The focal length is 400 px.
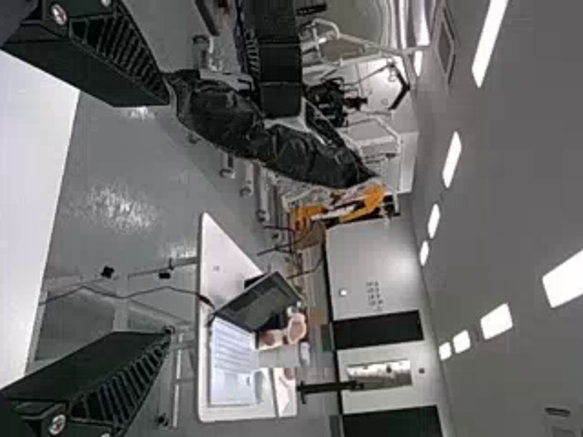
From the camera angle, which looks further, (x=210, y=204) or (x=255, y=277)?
(x=210, y=204)

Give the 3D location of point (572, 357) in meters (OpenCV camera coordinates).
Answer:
(2.334, 1.159, 3.120)

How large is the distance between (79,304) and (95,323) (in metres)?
0.127

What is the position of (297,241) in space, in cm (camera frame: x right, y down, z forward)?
(8.4, 27.4, 477.8)

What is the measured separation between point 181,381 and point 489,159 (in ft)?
13.054

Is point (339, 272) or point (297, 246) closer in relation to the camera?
point (297, 246)

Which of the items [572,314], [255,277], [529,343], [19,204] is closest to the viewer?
[19,204]

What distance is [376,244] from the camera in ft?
26.921

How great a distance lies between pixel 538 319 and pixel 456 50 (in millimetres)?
3454

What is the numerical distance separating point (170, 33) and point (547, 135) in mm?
3106

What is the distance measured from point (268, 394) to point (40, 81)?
1.378 metres

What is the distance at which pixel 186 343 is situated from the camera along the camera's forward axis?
3.896 ft

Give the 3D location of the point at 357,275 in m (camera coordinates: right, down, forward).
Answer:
(1.406, 1.207, 8.264)

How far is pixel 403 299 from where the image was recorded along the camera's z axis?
26.593ft

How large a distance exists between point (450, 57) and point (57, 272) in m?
5.334

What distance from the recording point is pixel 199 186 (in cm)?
317.7

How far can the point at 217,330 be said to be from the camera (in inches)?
45.61

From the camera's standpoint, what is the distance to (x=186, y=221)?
2.855 meters

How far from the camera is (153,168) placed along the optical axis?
8.223 feet

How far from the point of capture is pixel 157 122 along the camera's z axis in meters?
2.646

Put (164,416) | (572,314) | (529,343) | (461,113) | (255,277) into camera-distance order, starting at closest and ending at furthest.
(255,277)
(164,416)
(572,314)
(529,343)
(461,113)

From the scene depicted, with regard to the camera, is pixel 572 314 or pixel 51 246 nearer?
pixel 51 246

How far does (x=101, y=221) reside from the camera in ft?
6.298
